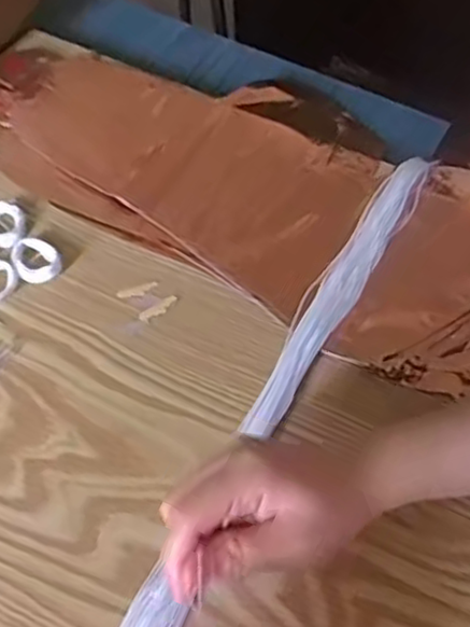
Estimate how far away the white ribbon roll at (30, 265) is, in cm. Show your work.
Edges: (10, 259), (61, 259)
Actual span ≈ 3.4 cm
Span in the image = 61 − 10 = 51 px
Focal length ≈ 720 px
Depth = focal length × actual span / span in the image = 720 × 3.4 / 51 = 48.0 cm
